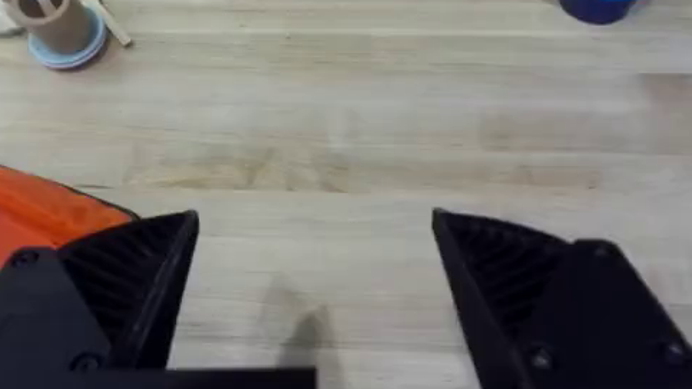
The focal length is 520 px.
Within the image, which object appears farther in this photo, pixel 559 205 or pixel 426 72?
pixel 426 72

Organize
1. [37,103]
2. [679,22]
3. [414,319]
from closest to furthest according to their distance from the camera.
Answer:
[414,319] → [37,103] → [679,22]

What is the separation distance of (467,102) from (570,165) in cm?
11.1

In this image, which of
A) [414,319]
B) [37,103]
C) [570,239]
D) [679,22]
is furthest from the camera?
[679,22]

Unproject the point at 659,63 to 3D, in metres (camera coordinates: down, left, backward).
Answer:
(-0.132, -0.313, -0.543)

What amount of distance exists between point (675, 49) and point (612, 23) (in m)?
0.07

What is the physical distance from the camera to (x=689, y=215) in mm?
479

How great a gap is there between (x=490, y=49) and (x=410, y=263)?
24.7 centimetres

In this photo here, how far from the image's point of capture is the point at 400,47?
1.792 ft

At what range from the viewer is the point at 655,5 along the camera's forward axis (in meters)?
0.57

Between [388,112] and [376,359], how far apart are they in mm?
232

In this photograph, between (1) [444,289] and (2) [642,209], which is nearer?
(1) [444,289]

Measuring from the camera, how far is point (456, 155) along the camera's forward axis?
0.50 meters

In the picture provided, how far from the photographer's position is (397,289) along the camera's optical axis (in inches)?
17.65

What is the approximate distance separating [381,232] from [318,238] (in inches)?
2.20

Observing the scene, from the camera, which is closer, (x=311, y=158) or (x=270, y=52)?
(x=311, y=158)

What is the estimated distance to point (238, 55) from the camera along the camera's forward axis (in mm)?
540

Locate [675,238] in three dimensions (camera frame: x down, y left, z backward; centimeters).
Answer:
(3.7, -28.1, -47.0)

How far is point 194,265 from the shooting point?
17.81 inches

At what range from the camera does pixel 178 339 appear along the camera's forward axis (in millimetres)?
429

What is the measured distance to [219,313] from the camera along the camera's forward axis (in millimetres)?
437

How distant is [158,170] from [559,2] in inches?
17.86

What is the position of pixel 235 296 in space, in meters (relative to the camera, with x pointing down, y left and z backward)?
(0.087, 0.094, -0.443)
